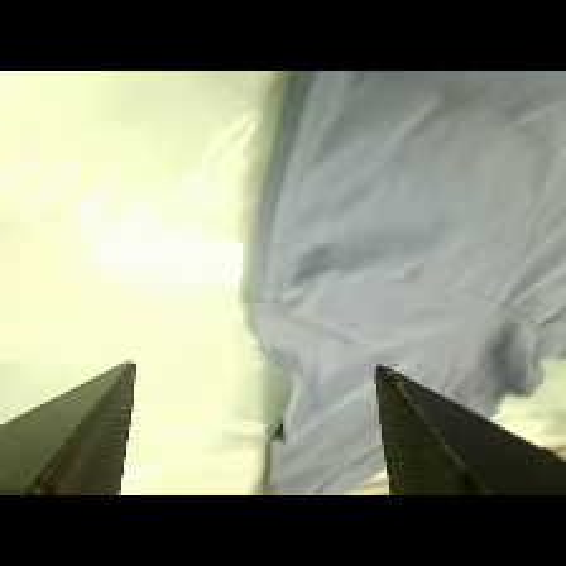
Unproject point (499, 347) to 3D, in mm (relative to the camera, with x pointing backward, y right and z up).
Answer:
(-383, 148, -35)

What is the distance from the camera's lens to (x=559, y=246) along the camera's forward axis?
320mm

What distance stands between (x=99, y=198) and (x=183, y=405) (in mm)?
124

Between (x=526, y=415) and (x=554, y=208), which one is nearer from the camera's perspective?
(x=554, y=208)

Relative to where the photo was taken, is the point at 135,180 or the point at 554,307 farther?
the point at 554,307

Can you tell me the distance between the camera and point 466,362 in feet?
1.246

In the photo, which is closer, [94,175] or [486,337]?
[94,175]

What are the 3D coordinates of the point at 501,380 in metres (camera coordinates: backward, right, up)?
(-0.423, 0.166, -0.061)

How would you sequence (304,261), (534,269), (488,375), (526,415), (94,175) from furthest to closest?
(526,415) → (488,375) → (534,269) → (304,261) → (94,175)

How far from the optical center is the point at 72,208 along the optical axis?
20.3 cm

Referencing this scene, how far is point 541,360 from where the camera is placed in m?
0.428

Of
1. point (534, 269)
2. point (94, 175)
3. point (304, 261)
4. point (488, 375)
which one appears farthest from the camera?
point (488, 375)

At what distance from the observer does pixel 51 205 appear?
0.655 feet

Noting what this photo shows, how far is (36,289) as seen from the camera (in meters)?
0.217

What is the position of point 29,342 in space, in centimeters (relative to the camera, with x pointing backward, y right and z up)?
(-23.0, -8.9, -1.9)

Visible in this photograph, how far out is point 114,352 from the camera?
0.822ft

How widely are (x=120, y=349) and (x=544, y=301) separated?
251 mm

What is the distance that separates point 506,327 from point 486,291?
0.052m

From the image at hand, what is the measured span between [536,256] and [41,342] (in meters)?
0.246

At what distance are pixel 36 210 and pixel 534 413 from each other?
45.0 centimetres

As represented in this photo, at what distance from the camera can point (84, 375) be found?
0.250 metres

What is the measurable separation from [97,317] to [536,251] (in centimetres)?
22.2

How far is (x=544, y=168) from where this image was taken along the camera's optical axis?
0.880ft
